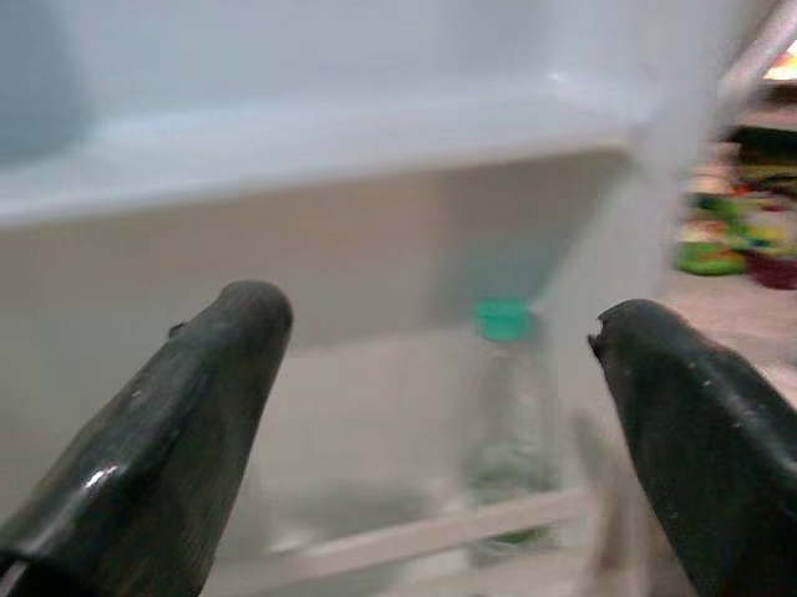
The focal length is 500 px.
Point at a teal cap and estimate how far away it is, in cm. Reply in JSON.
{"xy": [502, 317], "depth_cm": 27.2}
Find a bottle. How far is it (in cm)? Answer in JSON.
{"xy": [511, 459], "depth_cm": 30.2}
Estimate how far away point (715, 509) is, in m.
0.067
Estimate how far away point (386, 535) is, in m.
0.302
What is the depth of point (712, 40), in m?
0.157
